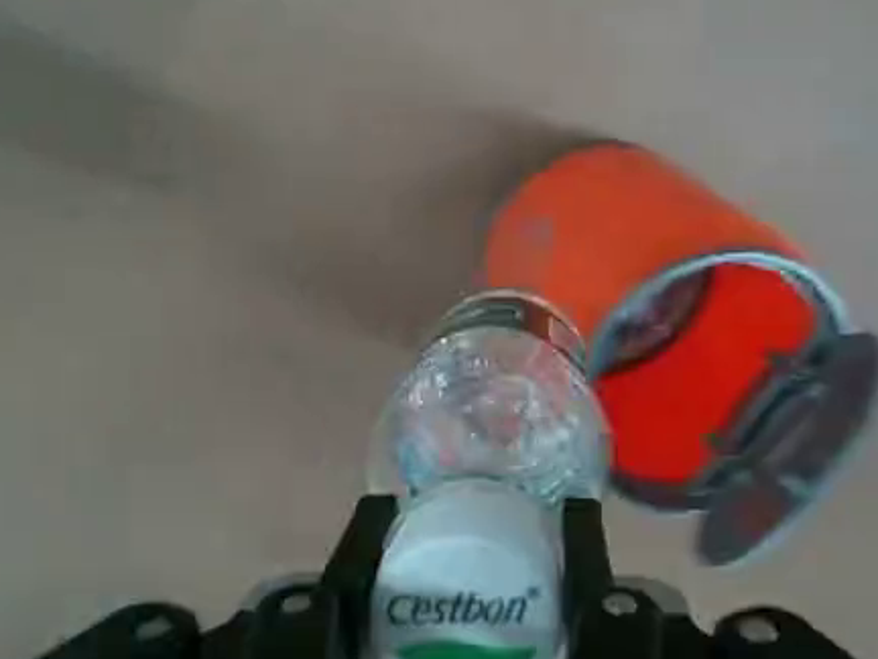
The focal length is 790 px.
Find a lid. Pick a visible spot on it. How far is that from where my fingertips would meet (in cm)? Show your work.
Where the fingertips would meet: pixel (482, 538), depth ≈ 15.6 cm
Lid: pixel (468, 594), depth ≈ 12.3 cm
Forward = object depth − fingertip depth = 12.3 − 15.6 = -3.3 cm
Right of the fingertips ≈ 0.0 cm
Down from the fingertips ≈ -0.2 cm
Total distance = √(forward² + right² + down²) = √((-3.3)² + 0.0² + (-0.2)²) = 3.3 cm
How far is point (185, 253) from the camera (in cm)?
53.8
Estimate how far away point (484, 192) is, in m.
0.57
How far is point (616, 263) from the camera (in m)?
0.39
